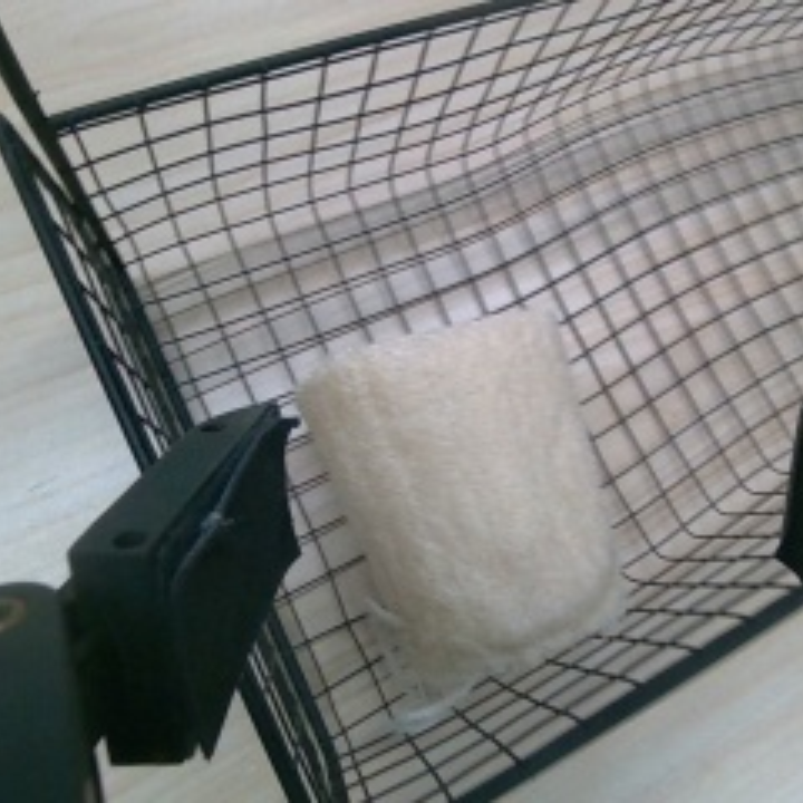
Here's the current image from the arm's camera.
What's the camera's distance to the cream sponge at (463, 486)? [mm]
150 mm.
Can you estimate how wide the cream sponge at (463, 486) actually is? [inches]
2.2 in.
